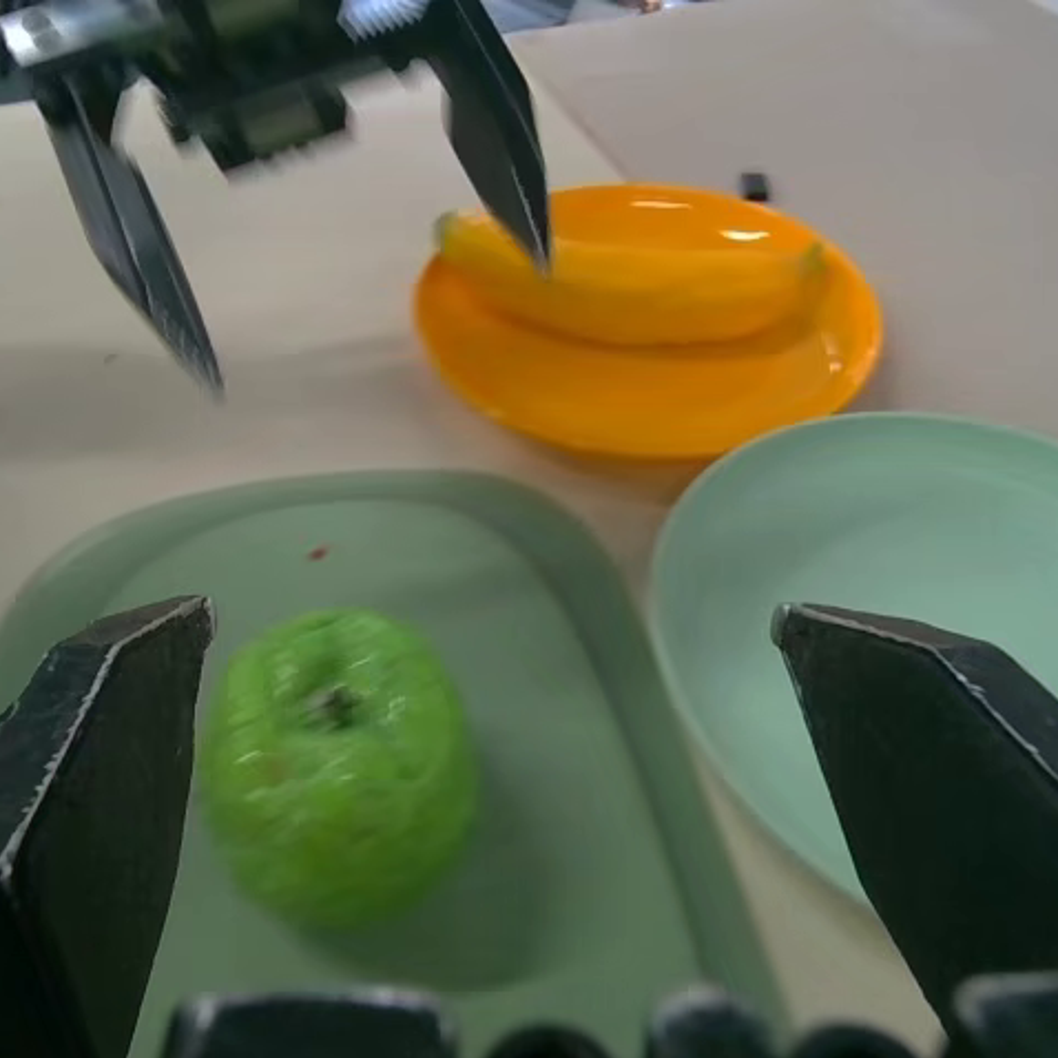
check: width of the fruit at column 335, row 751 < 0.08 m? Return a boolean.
true

